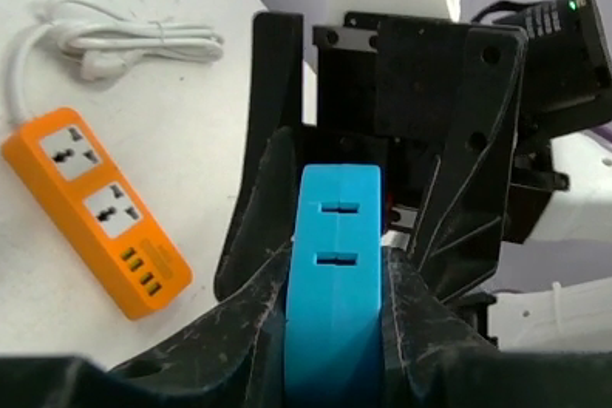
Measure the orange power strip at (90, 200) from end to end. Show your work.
True size ≈ 15.7 cm
Opposite edges: (30, 121), (168, 301)
Size in the image = √((168 - 30)² + (301 - 121)²) = 227 px
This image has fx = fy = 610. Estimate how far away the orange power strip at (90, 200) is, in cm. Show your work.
Distance from the camera = focal length · true size / size in the image = 610 · 15.7 / 227 = 42.2 cm
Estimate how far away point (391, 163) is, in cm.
27.2
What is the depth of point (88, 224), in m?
0.416
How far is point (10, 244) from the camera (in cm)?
40.0
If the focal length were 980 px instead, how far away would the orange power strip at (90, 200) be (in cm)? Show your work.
Distance from the camera = focal length · true size / size in the image = 980 · 15.7 / 227 = 67.8 cm
